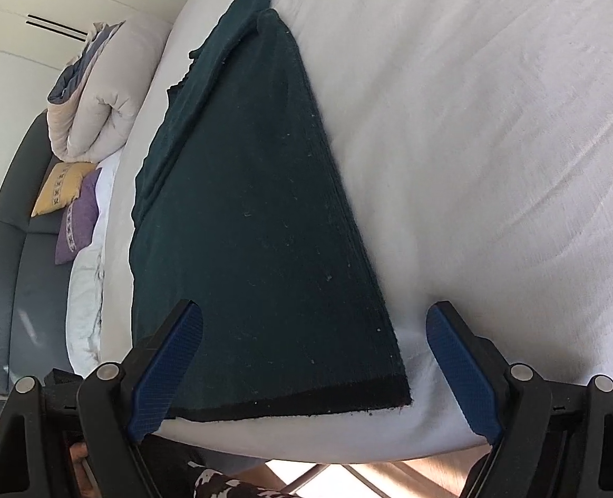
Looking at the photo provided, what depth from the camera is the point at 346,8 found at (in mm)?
200

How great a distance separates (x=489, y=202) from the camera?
0.11m

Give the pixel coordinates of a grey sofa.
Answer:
(11, 246)

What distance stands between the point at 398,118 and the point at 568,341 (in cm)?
12.7

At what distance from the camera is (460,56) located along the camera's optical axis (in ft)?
0.41

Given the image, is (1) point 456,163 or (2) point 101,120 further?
(2) point 101,120

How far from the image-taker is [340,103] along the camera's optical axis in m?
0.19

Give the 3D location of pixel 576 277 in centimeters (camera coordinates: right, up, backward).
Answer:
(9.0, -1.2, -8.3)

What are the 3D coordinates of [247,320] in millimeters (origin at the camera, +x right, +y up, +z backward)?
(-40, -49, -219)

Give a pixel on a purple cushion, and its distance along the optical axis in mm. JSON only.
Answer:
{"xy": [77, 220], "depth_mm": 1257}

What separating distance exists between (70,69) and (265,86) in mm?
1484

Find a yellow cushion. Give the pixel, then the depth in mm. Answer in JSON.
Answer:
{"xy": [58, 186], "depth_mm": 1307}

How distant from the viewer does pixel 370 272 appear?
0.15 meters

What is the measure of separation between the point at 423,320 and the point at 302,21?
268 mm

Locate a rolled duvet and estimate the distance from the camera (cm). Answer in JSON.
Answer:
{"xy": [96, 93], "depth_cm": 105.2}

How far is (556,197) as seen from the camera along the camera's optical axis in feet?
0.30

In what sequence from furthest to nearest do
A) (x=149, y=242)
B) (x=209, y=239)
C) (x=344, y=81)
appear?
(x=149, y=242) → (x=209, y=239) → (x=344, y=81)

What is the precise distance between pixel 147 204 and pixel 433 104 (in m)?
0.53

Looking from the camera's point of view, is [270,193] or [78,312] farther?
[78,312]

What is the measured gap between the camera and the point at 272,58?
264 mm

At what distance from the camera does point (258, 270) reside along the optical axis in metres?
0.22
